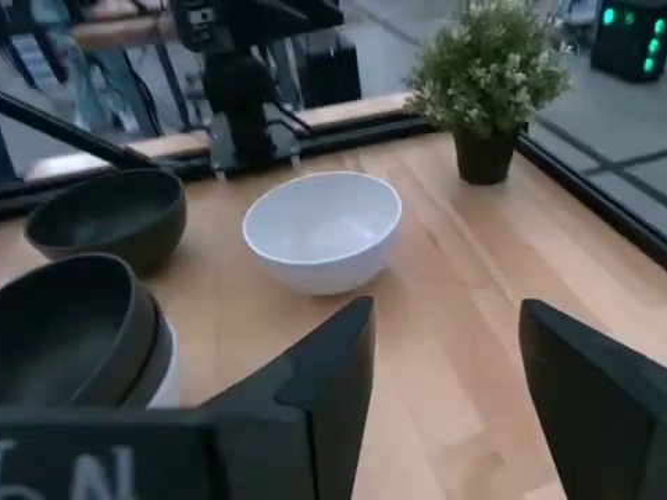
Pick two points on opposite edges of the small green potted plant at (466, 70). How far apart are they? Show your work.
Real size ≈ 14.2 cm
Edge pixels: (427, 45), (533, 115)
Size in the image = sqrt((533 - 427)^2 + (115 - 45)^2) = 127 px
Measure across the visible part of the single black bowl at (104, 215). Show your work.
Real size ≈ 14.1 cm
Edge pixels: (48, 202), (184, 230)
Size in the image = sqrt((184 - 48)^2 + (230 - 202)^2) = 139 px
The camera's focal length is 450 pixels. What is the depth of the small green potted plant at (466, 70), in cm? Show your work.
Depth = focal length * real size / size in the image = 450 * 14.2 / 127 = 50.3 cm
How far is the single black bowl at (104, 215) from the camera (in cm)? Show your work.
Depth = focal length * real size / size in the image = 450 * 14.1 / 139 = 45.6 cm
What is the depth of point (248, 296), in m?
0.455
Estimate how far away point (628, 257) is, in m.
0.467
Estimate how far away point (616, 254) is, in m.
0.472
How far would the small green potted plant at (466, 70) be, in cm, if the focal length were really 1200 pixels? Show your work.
Depth = focal length * real size / size in the image = 1200 * 14.2 / 127 = 134.2 cm
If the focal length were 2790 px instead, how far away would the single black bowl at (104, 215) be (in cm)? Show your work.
Depth = focal length * real size / size in the image = 2790 * 14.1 / 139 = 283.0 cm
